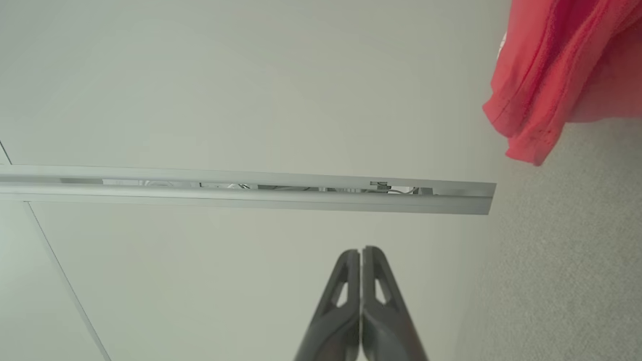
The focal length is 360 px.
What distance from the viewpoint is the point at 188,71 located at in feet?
2.23

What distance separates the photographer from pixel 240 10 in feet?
2.07

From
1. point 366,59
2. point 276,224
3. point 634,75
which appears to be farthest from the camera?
point 276,224

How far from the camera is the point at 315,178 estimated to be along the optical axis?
2.401 ft

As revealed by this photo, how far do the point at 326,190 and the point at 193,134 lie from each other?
0.897 ft

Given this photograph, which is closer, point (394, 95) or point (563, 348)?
point (563, 348)

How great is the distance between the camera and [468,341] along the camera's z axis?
16.41 inches

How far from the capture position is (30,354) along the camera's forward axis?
98.7cm

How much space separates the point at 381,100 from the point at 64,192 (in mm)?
679

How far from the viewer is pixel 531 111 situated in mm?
165

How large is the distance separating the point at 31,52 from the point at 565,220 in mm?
858

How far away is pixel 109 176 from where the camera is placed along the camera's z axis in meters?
0.78

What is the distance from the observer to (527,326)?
10.18 inches

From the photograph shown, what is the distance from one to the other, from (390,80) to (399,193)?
0.22 m

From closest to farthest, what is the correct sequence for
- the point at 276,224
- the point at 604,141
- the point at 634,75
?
the point at 634,75
the point at 604,141
the point at 276,224

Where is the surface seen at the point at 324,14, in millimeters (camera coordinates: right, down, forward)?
(9, -265, 615)

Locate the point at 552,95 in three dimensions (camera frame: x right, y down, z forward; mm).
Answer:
(100, -37, 150)

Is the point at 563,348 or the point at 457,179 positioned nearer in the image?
the point at 563,348

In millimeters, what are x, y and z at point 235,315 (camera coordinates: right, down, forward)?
(-213, 336, 880)

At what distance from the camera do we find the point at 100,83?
2.317 ft

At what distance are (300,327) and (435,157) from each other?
1.729 feet

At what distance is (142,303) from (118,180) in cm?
32.7

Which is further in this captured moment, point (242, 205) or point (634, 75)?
point (242, 205)
